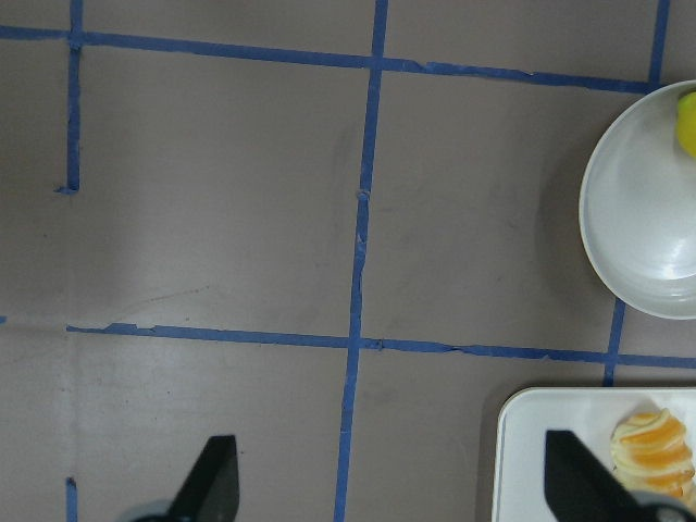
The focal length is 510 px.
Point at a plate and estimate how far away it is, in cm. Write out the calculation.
Position in the image: (638, 182)
Edges: (637, 101), (637, 308)
Apparent size = 308 - 101 = 207 px
Real size ≈ 17.2 cm
Depth = focal length · real size / apparent size = 510 · 17.2 / 207 = 42.4 cm
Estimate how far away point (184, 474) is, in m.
0.463
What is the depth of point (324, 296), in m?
0.444
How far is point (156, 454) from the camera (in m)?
0.459
